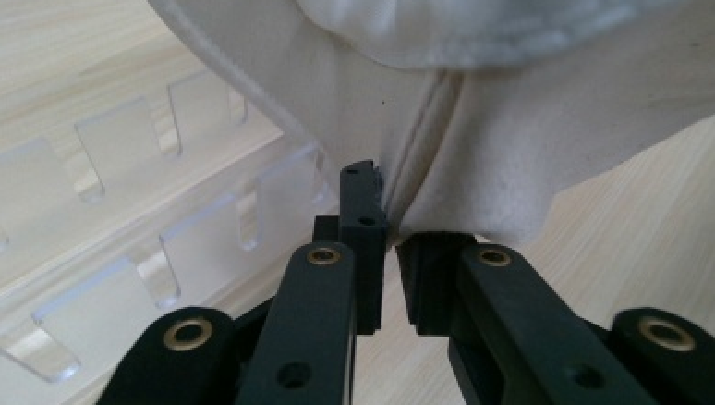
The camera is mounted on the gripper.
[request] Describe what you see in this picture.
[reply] My black gripper is at a piece of pale fabric with a seam, above a light wood-grain surface with a clear, slotted plastic rack on the left.
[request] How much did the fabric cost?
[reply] I can't tell from the photo.
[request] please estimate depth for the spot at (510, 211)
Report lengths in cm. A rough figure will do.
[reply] ~9 centimeters.
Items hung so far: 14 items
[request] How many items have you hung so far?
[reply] 14 items
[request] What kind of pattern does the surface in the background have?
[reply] A light wood grain
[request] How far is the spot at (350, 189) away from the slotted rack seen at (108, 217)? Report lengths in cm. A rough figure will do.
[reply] ~15 centimeters.
